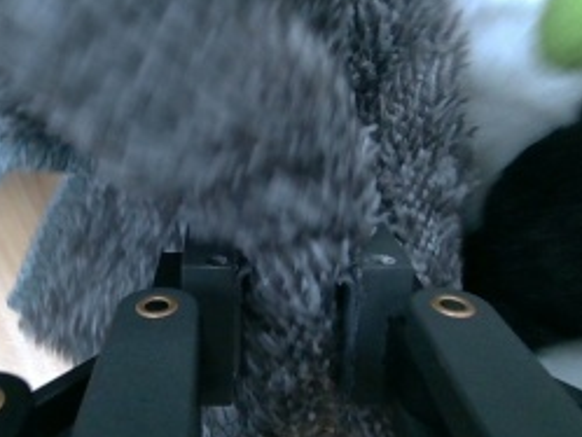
I'd like the distance from the camera to point (489, 283). No need to be exact.
Answer: Roughly 16 centimeters.
In this picture, how far from the camera is the grey fuzzy cloth at pixel (206, 92)? No need to be exact.
Answer: Roughly 7 centimeters.
Guess how far point (188, 220) is from the lens. No need to be exact.
Answer: Roughly 9 centimeters.
